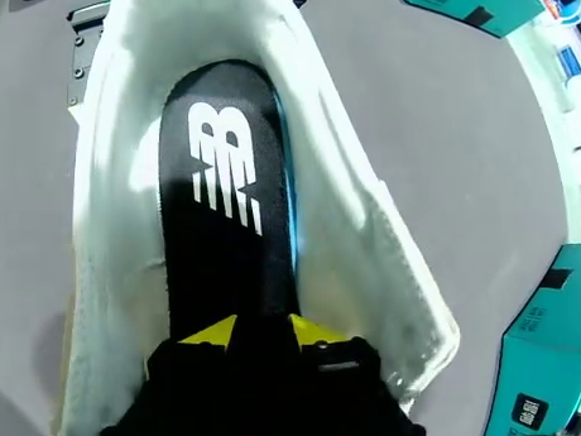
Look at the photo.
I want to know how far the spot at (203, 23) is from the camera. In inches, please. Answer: 3.0 inches
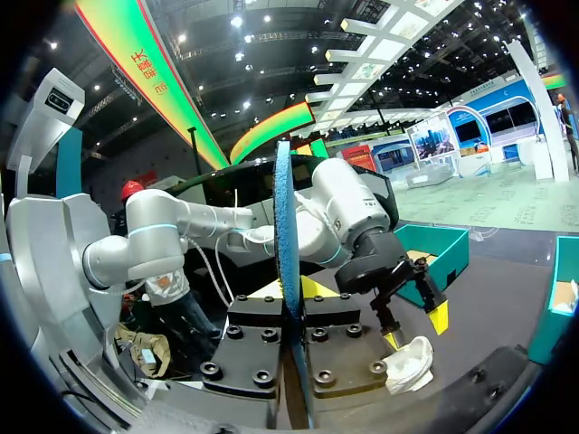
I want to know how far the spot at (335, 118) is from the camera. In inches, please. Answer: 285.2 inches
